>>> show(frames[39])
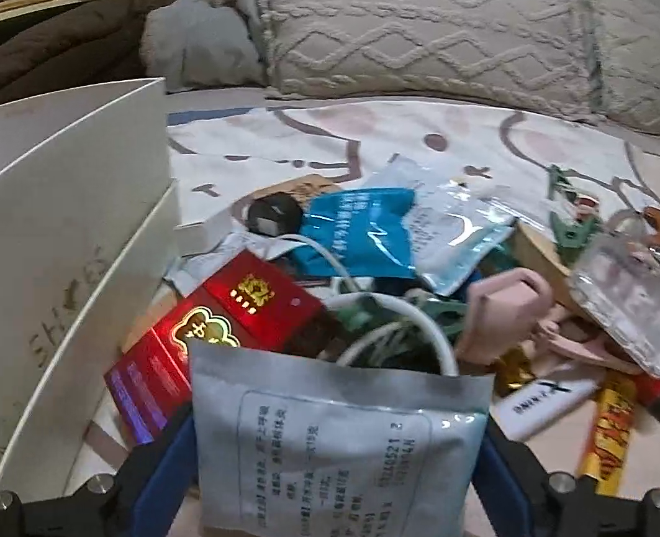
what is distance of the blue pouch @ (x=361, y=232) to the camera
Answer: 19.8 centimetres.
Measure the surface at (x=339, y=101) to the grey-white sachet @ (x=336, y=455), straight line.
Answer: 66.2 centimetres.
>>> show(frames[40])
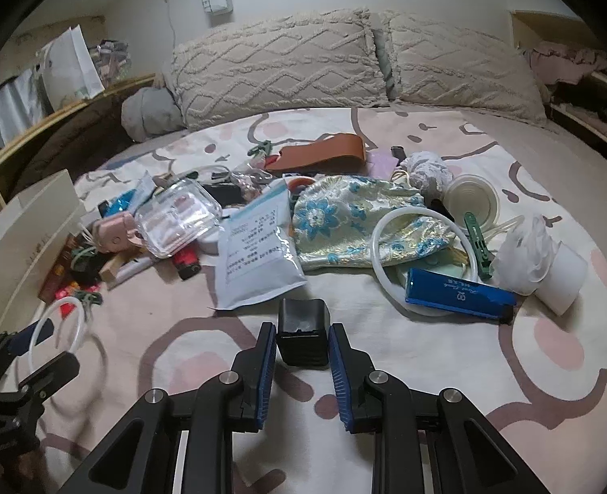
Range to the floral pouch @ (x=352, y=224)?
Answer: 17.0 centimetres.
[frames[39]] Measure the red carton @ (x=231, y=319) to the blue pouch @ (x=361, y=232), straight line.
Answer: 8.8 centimetres.
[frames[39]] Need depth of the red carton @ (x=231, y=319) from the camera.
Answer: 13.9 centimetres.
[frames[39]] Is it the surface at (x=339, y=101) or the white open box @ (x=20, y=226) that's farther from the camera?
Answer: The surface at (x=339, y=101).
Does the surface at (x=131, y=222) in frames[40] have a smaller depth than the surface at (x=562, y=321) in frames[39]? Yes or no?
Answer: No.
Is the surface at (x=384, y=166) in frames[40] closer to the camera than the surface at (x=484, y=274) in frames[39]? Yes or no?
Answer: No.
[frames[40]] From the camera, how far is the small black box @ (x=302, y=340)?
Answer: 10.4 centimetres.
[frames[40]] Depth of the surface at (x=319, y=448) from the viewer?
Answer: 8.5 centimetres.
